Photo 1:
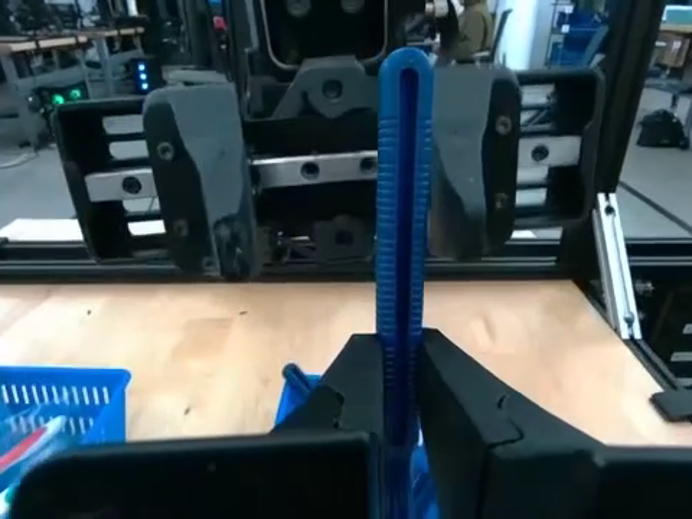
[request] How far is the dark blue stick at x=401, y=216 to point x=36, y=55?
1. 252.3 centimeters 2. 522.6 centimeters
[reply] 2.
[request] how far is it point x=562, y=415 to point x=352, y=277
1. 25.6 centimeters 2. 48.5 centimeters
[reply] 1.
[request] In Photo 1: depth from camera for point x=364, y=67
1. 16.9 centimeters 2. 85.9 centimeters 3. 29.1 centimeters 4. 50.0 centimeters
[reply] 1.
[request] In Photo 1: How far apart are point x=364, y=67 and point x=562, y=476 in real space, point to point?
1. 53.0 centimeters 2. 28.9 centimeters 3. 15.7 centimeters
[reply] 3.
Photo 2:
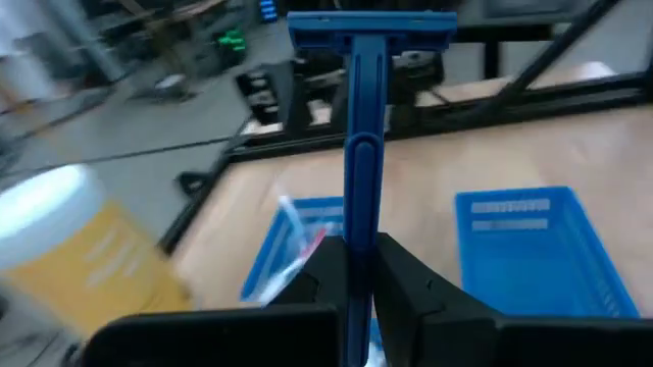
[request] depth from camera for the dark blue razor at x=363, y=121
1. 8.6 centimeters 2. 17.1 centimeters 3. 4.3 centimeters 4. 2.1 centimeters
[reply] 1.
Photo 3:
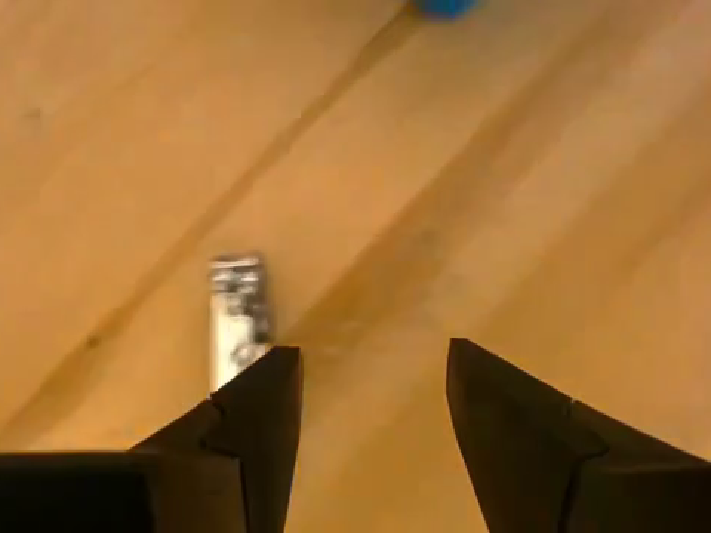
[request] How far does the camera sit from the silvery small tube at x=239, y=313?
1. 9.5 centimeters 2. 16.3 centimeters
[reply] 2.
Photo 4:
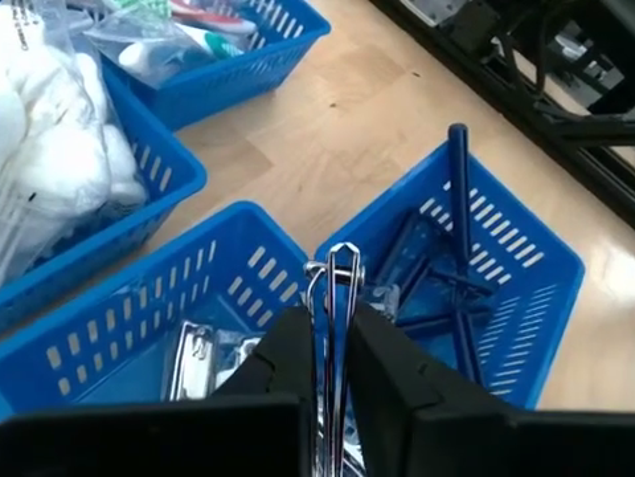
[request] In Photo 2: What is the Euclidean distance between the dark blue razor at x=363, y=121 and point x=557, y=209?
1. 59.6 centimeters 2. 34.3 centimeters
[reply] 2.
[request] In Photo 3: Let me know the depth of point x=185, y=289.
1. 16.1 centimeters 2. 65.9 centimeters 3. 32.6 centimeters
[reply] 1.
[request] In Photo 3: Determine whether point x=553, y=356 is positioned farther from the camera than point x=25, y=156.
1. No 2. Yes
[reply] 2.
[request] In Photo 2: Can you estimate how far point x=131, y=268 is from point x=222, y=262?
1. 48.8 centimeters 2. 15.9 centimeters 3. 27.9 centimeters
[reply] 2.
